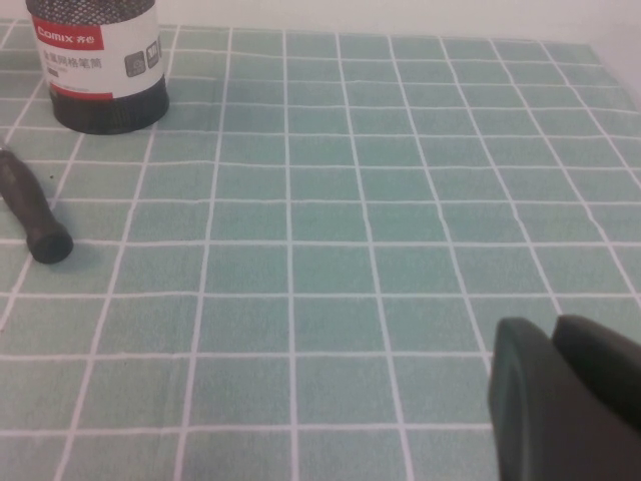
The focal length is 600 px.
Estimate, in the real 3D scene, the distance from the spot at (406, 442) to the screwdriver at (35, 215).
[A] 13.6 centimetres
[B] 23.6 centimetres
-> B
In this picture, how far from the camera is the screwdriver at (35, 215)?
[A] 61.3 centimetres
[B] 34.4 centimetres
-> B
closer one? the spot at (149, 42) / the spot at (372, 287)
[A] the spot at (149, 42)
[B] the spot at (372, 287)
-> B
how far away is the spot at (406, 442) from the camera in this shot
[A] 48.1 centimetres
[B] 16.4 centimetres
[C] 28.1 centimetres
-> C
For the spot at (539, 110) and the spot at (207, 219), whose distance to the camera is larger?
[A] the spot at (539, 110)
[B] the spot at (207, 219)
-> A
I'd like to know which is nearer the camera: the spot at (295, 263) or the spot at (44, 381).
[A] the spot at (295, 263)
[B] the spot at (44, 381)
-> B
